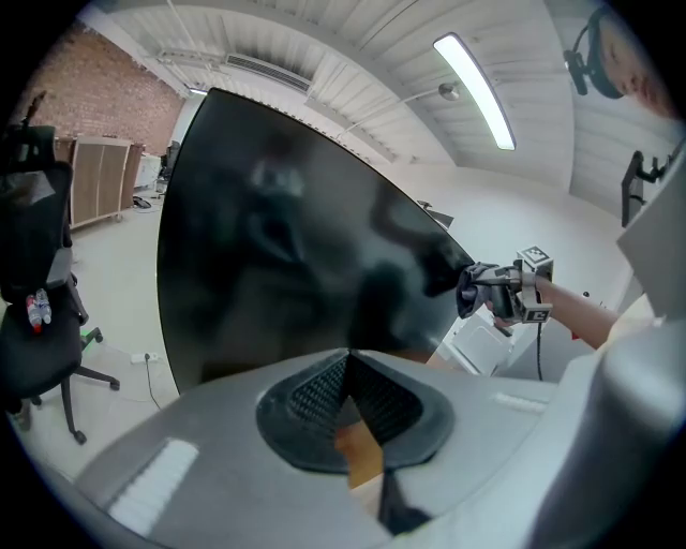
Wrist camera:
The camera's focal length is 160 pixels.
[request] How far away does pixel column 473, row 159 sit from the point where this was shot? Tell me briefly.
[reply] Approximately 1.74m.
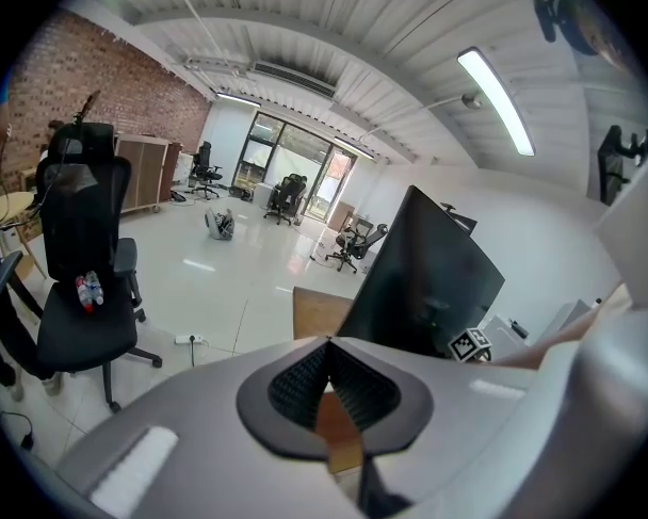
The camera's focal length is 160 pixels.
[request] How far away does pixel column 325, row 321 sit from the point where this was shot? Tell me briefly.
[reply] Approximately 0.51m.
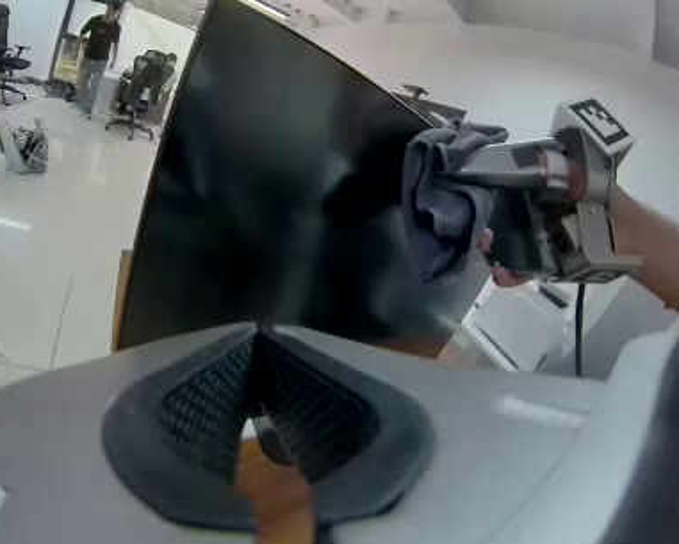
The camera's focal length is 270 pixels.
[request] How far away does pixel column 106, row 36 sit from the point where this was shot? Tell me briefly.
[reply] Approximately 1.50m.
